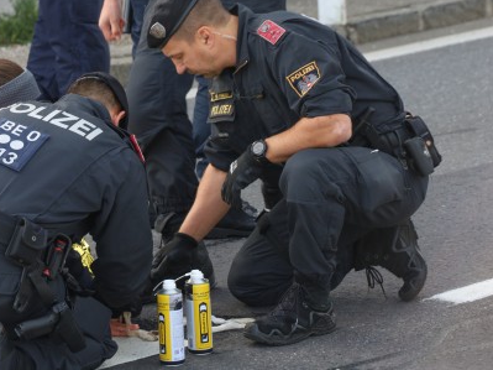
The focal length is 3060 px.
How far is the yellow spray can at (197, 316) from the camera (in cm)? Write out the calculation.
Edges: (195, 269), (200, 354)
True size: about 25.9 cm
Size in pixels = sqrt((200 - 195)^2 + (354 - 269)^2) = 85 px
Distance from the camera = focal length * true size / size in pixels = 3060 * 25.9 / 85 = 932.4 cm
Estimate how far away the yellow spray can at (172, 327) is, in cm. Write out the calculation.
Edges: (169, 279), (172, 365)
True size: about 25.6 cm
Size in pixels = sqrt((172 - 169)^2 + (365 - 279)^2) = 86 px
Distance from the camera = focal length * true size / size in pixels = 3060 * 25.6 / 86 = 910.9 cm
